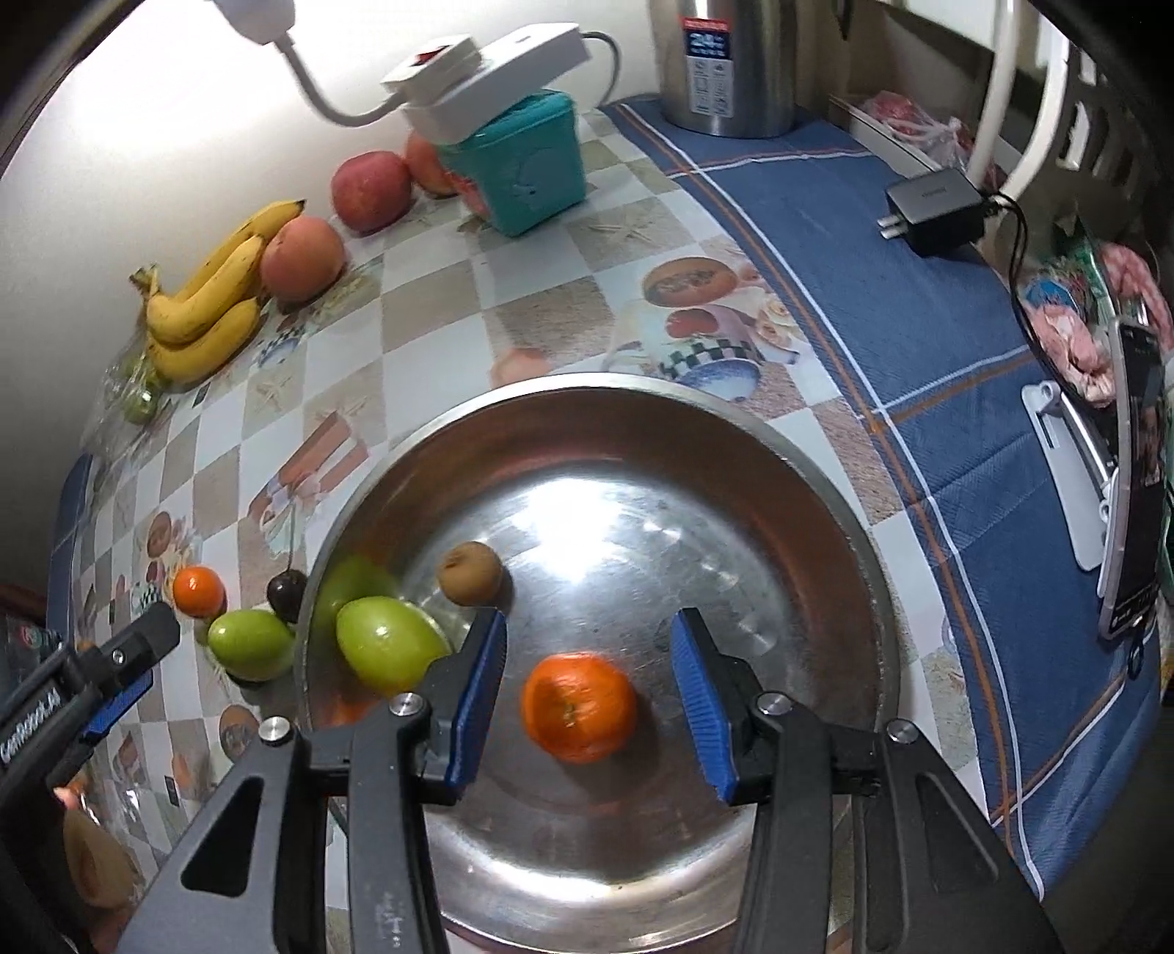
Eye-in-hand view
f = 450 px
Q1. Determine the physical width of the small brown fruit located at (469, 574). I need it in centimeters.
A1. 3cm.

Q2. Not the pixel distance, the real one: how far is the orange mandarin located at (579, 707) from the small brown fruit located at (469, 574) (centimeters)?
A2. 7cm.

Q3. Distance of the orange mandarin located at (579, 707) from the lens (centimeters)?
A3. 13cm.

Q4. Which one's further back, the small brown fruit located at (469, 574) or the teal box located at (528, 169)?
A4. The teal box.

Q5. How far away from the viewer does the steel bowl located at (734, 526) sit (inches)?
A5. 7in.

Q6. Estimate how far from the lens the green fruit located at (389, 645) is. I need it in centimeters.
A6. 15cm.

